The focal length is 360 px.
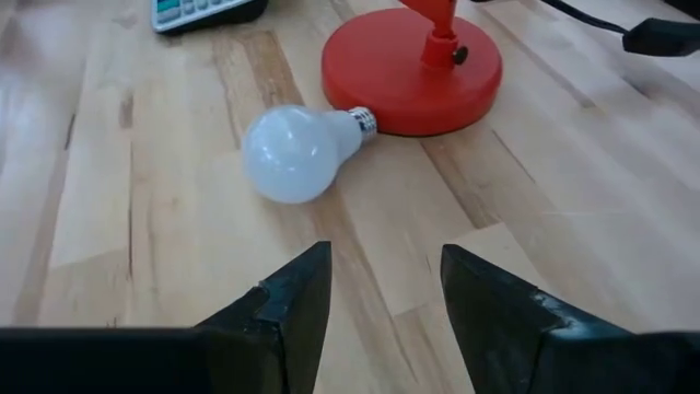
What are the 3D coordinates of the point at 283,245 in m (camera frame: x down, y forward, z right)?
(0.028, 0.211, -0.042)

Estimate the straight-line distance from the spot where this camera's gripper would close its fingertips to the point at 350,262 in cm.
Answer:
9.7

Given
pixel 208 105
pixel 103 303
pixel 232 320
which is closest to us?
pixel 232 320

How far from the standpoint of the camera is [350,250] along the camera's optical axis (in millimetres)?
209

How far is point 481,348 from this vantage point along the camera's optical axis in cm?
7.9

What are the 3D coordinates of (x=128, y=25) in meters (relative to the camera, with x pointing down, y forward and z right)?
(-0.183, 0.370, -0.239)

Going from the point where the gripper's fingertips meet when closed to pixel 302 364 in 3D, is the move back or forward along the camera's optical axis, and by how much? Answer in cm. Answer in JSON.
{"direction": "back", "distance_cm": 3.7}

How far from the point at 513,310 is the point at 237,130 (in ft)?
0.81

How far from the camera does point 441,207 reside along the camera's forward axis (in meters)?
0.23

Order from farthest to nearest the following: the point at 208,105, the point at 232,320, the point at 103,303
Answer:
the point at 208,105, the point at 103,303, the point at 232,320

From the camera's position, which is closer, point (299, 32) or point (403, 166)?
point (403, 166)

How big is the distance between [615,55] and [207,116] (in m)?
0.36

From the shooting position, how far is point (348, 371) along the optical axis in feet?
0.56

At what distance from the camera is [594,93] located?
28.6 cm

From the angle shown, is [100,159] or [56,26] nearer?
[100,159]

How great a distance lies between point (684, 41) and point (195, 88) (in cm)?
39.1

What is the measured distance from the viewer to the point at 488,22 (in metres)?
0.36

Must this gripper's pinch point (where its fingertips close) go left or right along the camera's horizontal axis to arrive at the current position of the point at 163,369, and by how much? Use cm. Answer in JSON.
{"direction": "left", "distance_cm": 2.9}

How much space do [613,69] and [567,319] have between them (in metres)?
0.34

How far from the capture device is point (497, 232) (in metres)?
0.21

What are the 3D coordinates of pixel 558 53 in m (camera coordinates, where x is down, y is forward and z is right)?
(-0.134, 0.322, 0.188)

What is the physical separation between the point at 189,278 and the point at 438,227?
14.9 cm

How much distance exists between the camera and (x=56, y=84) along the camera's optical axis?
0.31 meters

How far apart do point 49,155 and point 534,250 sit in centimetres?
34.2

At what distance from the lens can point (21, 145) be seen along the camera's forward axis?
26.8 cm

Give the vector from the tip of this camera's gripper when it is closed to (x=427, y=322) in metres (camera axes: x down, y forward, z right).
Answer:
(0.045, 0.073, 0.027)

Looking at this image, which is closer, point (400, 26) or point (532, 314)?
point (532, 314)
